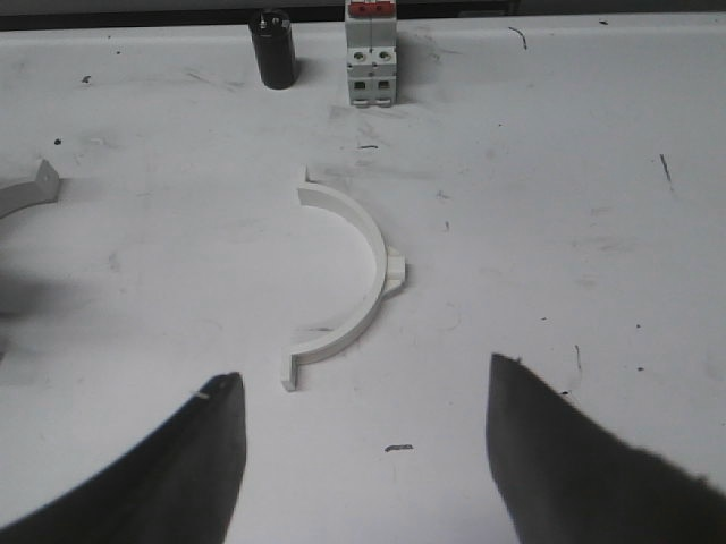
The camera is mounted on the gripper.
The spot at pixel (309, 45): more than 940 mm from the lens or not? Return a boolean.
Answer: False
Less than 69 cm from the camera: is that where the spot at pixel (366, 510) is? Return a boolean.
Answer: True
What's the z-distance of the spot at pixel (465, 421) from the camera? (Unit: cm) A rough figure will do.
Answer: 32 cm.
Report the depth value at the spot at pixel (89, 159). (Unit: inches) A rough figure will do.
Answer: 16 in.
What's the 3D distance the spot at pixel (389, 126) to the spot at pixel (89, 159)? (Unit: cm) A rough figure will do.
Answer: 22 cm.
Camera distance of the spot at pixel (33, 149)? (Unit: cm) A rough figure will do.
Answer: 42 cm.
